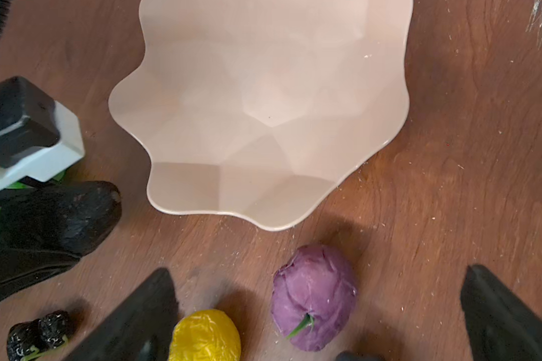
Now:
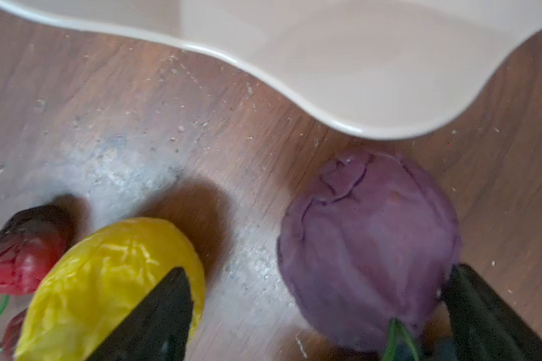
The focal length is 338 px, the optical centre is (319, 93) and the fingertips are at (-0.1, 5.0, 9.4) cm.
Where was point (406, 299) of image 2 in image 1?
[311, 303]
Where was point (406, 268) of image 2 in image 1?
[311, 289]
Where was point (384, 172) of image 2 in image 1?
[306, 251]
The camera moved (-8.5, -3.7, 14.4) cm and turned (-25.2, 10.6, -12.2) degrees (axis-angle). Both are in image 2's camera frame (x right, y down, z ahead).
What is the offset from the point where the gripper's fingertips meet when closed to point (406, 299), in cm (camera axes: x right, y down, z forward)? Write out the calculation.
Match in image 1: (311, 303)
Lens distortion: small
Corrected for the turn = (311, 303) rotated by (25.2, -10.6, 12.2) degrees = (228, 125)
Shift in x = 228 − 406 = -178 px
Pixels from centre = 228 − 319 = -91 px
Depth = (focal length × move right − pixels from centre × move ahead) / shift = (338 × (-8.5) − (-91) × 14.4) / (-178) = (-2873 − (-1310.4)) / (-178) = -1562.6 / (-178) = 8.8 cm
Right of the camera ≈ 2.3 cm
Down from the camera ≈ 5.0 cm
From the fingertips = (right, down, depth) − fingertips = (2.3, 5.0, 8.8) − (-0.1, 5.0, 9.4) = (2.4, 0.0, -0.6) cm
Between the fingers? maybe
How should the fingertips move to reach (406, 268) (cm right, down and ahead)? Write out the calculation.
Match in image 1: (311, 289)
Lens distortion: small
Corrected for the turn = (311, 289) rotated by (25.2, -10.6, 12.2) degrees = (230, 114)
Shift in x = 230 − 406 = -176 px
Pixels from centre = 230 − 319 = -89 px
Depth = (focal length × move right − pixels from centre × move ahead) / shift = (338 × (-8.5) − (-89) × 14.4) / (-176) = (-2873 − (-1281.6)) / (-176) = -1591.4 / (-176) = 9.0 cm
Right of the camera ≈ 2.3 cm
Down from the camera ≈ 4.4 cm
From the fingertips = (right, down, depth) − fingertips = (2.3, 4.4, 9.0) − (-0.1, 5.0, 9.4) = (2.4, -0.6, -0.4) cm
Between the fingers? maybe
